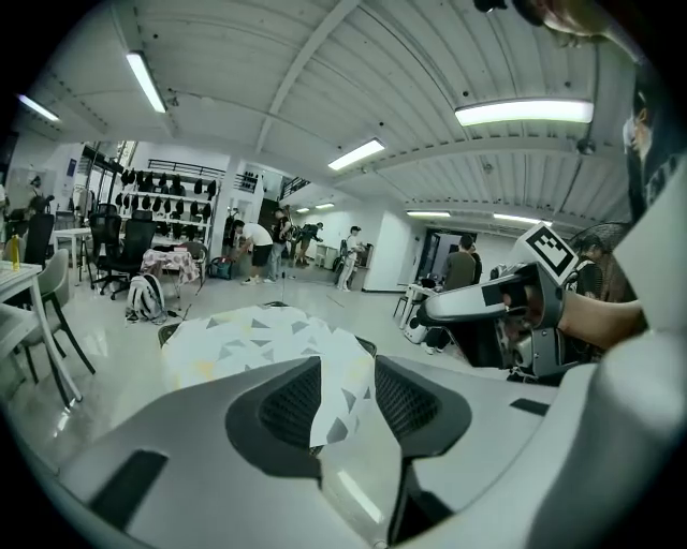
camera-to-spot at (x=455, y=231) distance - 469 cm
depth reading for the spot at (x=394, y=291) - 533 cm
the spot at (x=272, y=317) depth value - 72 cm
